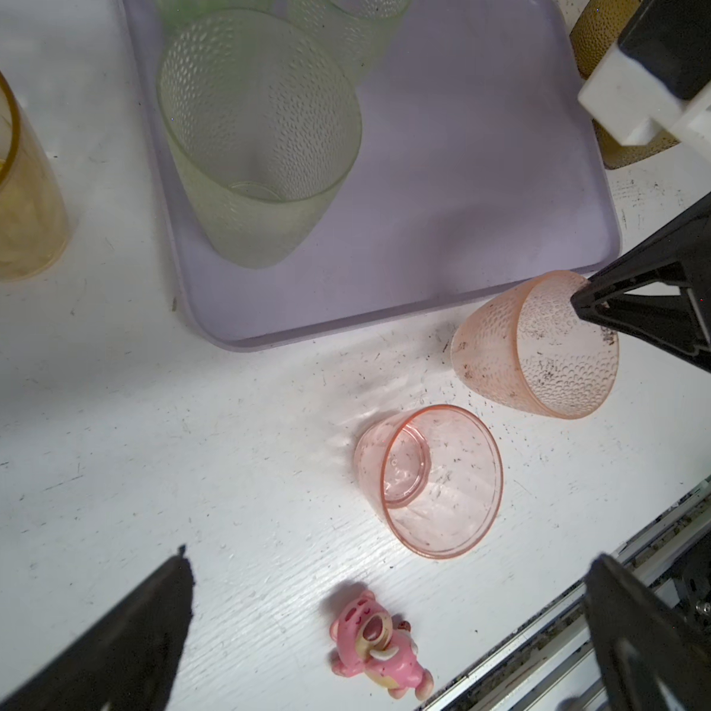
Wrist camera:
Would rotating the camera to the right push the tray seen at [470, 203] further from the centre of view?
No
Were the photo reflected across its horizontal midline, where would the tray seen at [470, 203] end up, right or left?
Right
